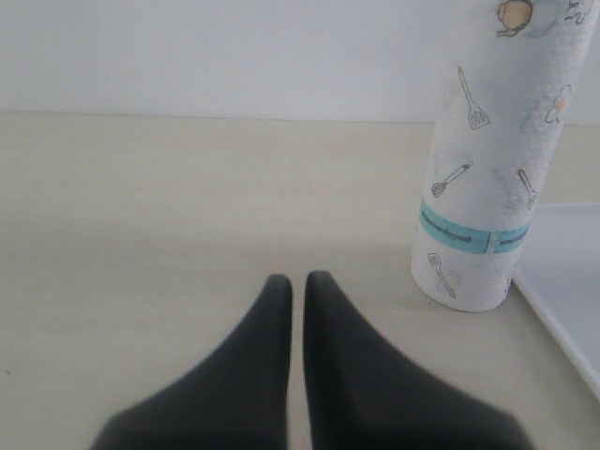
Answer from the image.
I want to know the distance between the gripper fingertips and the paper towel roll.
Approx. 0.224 m.

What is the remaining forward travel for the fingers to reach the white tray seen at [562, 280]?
Approx. 0.239 m.

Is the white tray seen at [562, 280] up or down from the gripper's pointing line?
Down.

